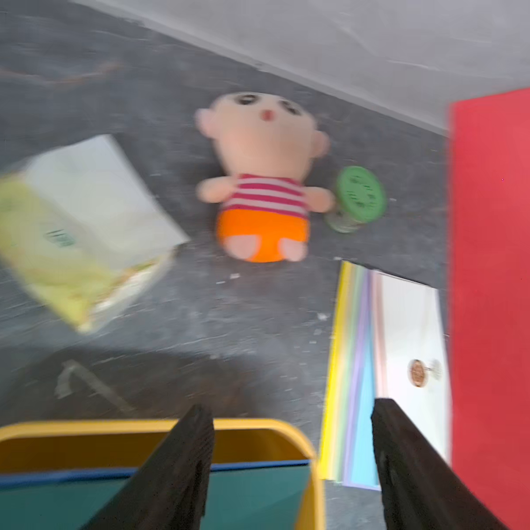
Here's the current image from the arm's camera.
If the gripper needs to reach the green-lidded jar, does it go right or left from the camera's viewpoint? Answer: right
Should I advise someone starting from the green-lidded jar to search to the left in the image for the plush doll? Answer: yes
